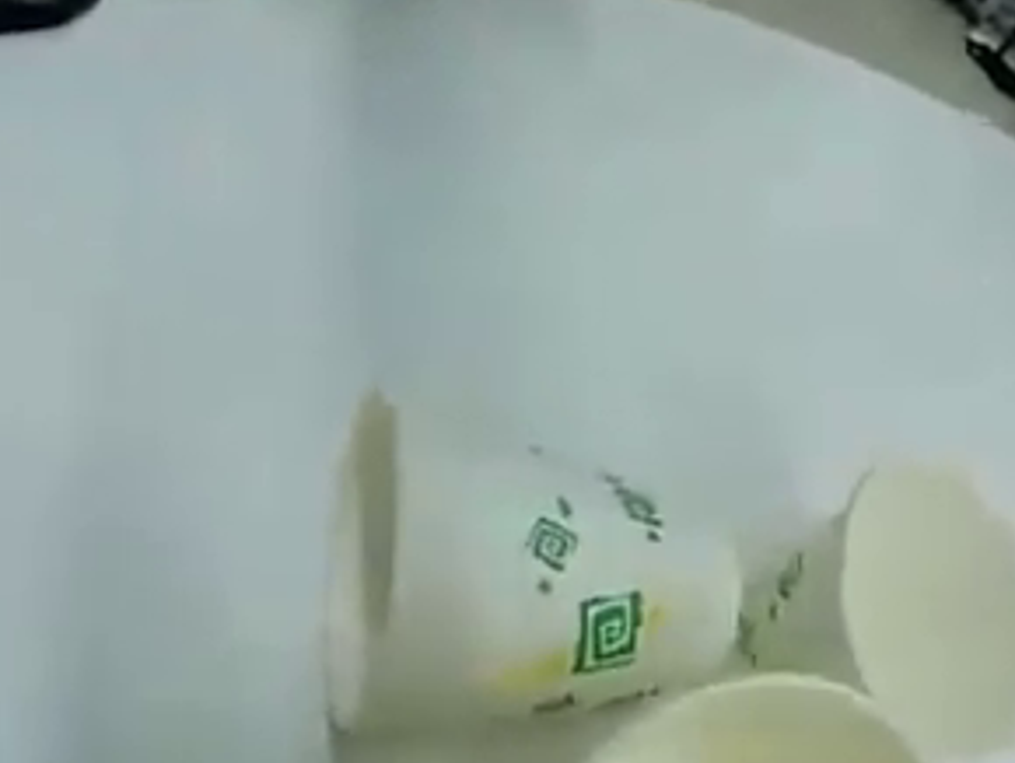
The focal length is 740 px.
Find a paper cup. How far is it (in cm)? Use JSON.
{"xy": [505, 586], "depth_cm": 13.5}
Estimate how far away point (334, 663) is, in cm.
17.7
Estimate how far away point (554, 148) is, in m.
0.295
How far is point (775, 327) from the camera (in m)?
0.289
